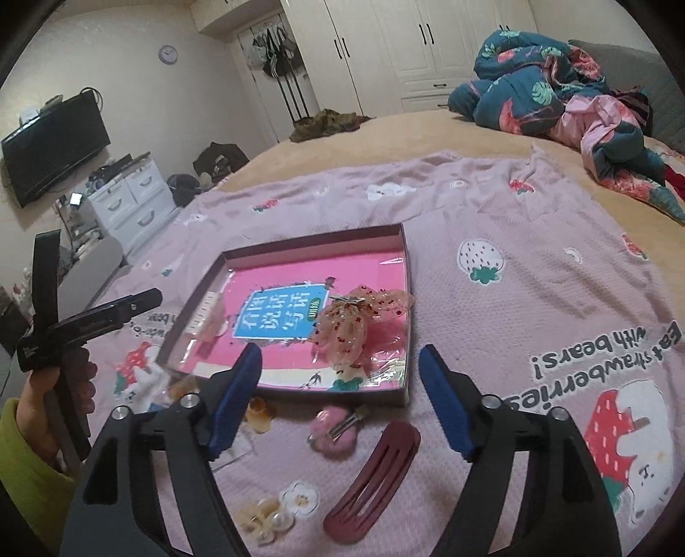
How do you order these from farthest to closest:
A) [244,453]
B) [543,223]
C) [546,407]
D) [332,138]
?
1. [332,138]
2. [543,223]
3. [244,453]
4. [546,407]

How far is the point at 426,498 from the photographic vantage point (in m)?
0.131

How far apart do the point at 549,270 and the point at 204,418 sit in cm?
33.2

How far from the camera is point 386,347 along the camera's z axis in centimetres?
24.8

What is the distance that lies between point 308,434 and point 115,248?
4.666 ft

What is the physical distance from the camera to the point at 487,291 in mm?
248

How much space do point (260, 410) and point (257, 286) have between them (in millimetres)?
202

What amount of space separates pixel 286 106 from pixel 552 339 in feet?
11.494

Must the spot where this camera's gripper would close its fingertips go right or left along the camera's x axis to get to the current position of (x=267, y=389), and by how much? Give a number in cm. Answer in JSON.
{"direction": "left", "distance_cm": 6.4}

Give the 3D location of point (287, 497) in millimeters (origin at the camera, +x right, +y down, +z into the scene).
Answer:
(-43, 175, 157)

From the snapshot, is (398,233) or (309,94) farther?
(309,94)

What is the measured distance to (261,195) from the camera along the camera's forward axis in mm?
664

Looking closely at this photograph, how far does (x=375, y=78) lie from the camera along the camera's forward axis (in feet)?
6.178

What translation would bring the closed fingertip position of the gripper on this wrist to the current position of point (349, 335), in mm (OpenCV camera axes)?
(7, 10, 94)

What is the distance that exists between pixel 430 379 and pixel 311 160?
0.919 meters

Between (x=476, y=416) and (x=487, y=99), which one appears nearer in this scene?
(x=476, y=416)

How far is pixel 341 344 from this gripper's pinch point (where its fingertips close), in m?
0.091

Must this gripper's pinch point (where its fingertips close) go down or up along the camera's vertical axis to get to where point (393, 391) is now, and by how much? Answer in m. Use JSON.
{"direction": "down", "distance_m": 0.045}

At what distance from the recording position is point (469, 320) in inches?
9.19

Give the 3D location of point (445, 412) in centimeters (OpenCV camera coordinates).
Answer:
(3.9, 4.8, 8.2)

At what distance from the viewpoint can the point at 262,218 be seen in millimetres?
537

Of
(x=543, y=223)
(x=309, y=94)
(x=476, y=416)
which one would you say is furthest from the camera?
(x=309, y=94)

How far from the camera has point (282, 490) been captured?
16.2 cm

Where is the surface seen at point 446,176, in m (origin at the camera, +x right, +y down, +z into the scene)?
(0.215, -0.213, 0.473)

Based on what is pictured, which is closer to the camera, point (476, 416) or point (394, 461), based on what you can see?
point (476, 416)

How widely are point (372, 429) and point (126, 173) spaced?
1719mm

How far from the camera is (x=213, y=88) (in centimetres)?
202.5
